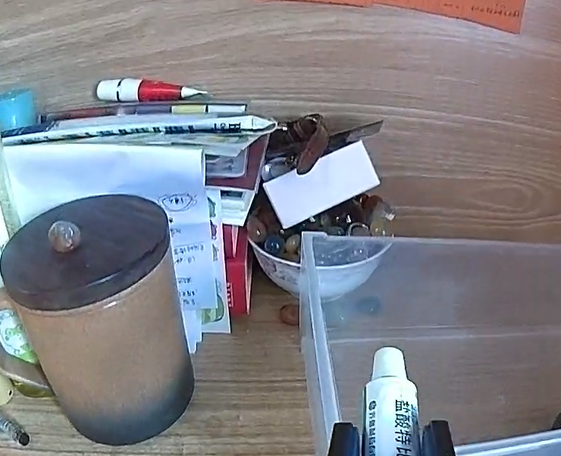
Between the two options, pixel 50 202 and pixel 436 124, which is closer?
pixel 50 202

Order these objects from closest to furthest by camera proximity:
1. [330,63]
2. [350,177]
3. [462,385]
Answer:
[462,385] → [350,177] → [330,63]

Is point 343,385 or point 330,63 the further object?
point 330,63

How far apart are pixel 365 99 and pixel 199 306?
0.198 m

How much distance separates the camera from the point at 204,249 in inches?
11.35

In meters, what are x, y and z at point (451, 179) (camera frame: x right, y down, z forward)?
(0.145, -0.045, 0.384)

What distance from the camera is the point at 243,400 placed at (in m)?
0.269

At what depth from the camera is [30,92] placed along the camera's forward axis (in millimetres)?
334

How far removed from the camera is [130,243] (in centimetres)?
20.6

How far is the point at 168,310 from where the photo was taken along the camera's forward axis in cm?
22.8

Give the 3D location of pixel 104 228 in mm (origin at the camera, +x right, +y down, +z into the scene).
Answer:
(-87, -3, 218)

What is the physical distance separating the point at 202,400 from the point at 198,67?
0.238 m

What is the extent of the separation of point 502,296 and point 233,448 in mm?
214

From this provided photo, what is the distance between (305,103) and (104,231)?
199 millimetres

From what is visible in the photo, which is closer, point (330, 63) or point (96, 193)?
point (96, 193)

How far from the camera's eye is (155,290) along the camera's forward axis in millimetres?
210

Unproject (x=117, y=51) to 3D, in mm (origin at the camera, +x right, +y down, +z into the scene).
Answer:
(-132, -140, 333)

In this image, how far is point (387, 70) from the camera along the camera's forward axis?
1.127 ft

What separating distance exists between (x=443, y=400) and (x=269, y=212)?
6.78 inches

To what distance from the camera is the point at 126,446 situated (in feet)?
0.781

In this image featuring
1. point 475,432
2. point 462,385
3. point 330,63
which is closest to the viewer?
point 475,432

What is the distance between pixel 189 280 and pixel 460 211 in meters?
0.245

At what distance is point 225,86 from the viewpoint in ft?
1.149
